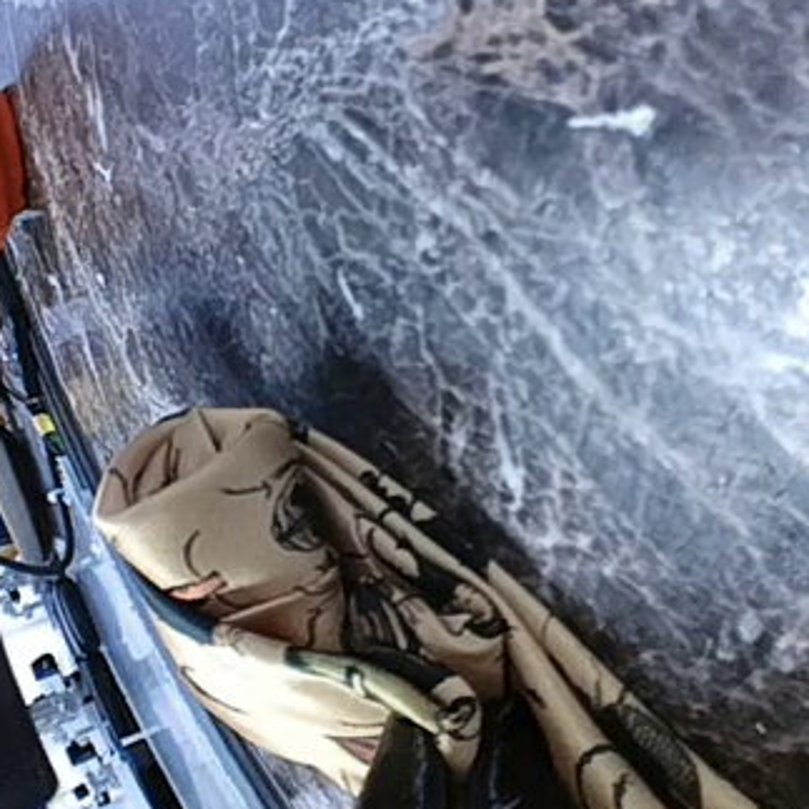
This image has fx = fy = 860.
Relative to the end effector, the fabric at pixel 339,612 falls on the left.
